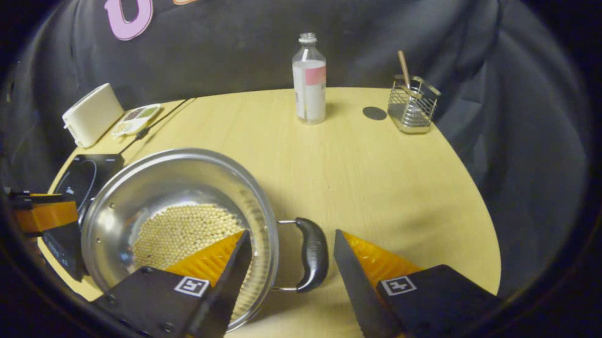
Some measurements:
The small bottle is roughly 5.5 cm across.
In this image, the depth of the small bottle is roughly 29.9 cm.
